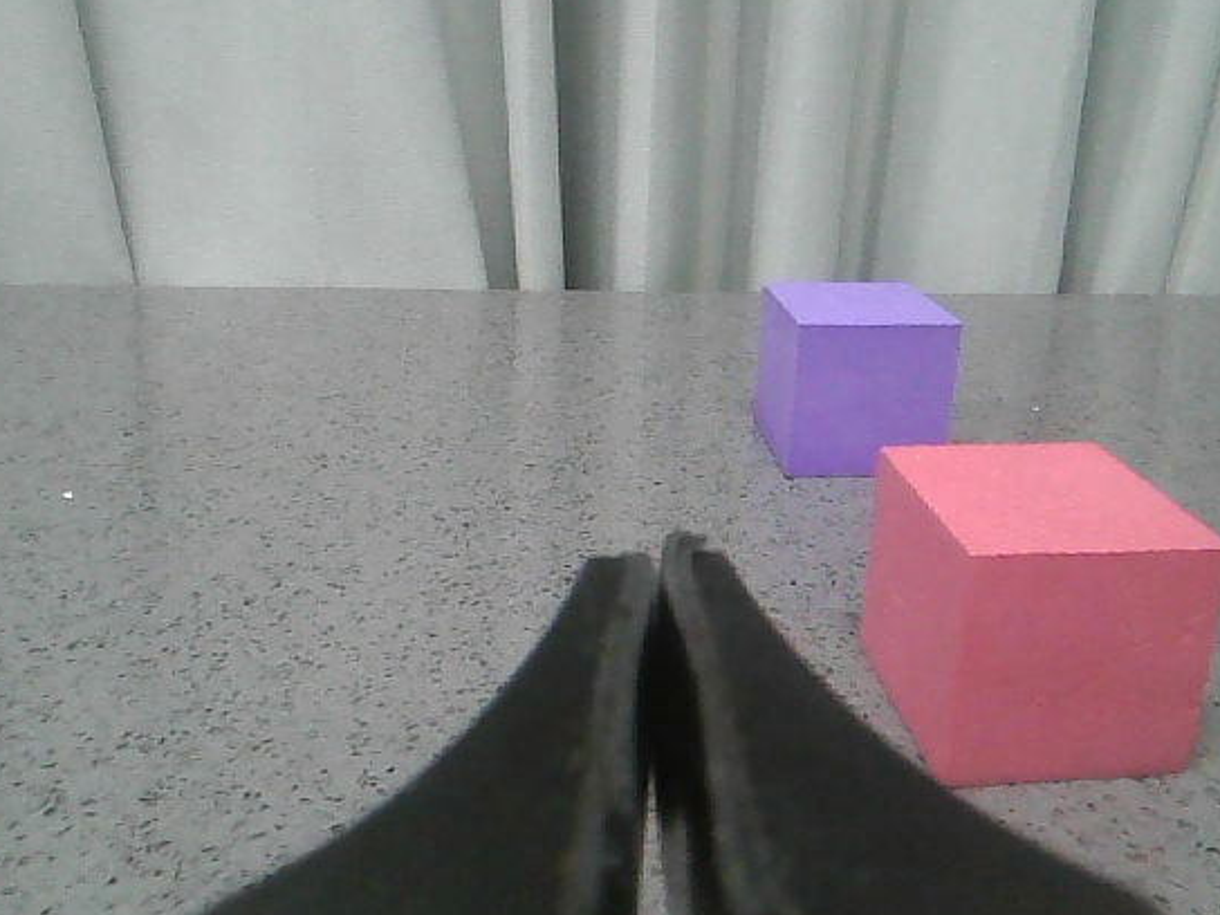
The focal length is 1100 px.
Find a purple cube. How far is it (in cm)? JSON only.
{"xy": [857, 353], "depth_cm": 39.2}
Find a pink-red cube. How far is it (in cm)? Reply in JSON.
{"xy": [1046, 593], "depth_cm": 23.5}
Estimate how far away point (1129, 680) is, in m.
0.24
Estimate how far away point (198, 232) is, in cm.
62.7
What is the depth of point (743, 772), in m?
0.07
